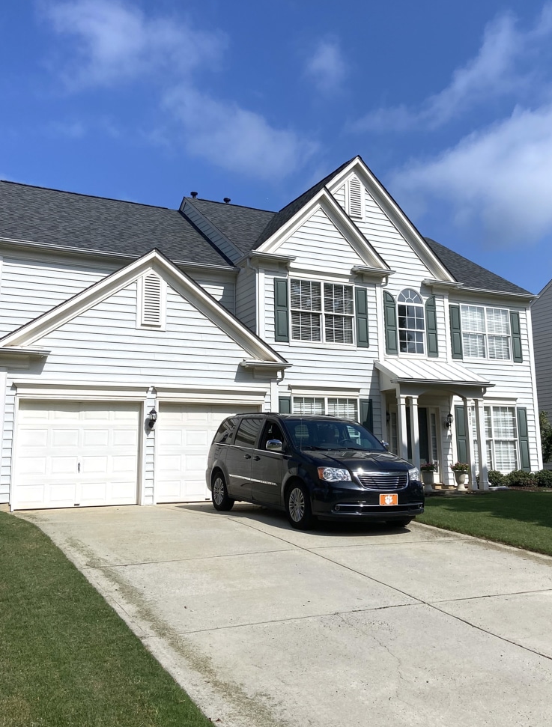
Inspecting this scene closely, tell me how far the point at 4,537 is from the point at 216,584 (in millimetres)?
4070

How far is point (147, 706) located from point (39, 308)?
1339 cm

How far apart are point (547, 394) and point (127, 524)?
72.1ft

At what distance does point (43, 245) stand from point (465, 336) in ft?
43.4

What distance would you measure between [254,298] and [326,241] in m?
2.98

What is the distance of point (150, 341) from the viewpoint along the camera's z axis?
14704 millimetres

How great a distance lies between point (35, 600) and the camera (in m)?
6.08

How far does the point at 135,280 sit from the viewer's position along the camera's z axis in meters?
14.6

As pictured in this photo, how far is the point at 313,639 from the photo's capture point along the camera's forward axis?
529 centimetres

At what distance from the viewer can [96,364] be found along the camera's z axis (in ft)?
46.2

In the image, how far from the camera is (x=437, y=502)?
14643 millimetres

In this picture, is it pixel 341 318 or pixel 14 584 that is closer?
pixel 14 584

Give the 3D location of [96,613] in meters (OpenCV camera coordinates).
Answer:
(-1.55, 2.16, 5.73)

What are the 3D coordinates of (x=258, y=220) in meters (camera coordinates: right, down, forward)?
(-0.57, -4.78, 22.11)

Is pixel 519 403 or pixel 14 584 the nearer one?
pixel 14 584

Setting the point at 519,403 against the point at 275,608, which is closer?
the point at 275,608

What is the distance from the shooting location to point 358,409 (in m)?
18.7

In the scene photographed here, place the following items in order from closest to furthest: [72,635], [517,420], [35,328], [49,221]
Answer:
[72,635], [35,328], [49,221], [517,420]

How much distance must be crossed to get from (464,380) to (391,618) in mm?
13858

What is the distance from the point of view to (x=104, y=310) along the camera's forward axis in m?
14.2

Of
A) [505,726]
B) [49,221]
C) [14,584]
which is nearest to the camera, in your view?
[505,726]

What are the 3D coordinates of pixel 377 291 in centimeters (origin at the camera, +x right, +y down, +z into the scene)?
(300, -213, 1968)

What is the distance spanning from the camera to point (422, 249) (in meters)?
20.8
